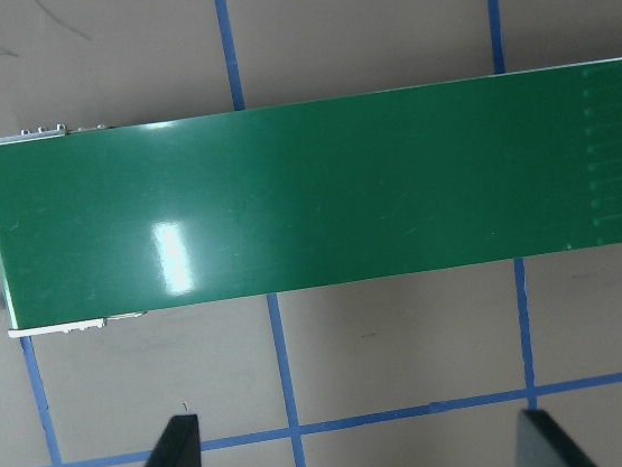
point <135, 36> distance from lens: 46.6 centimeters
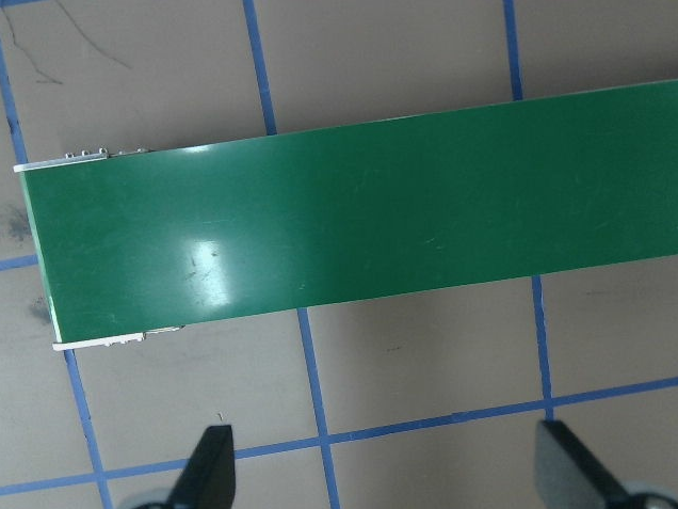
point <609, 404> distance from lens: 52.2 centimeters
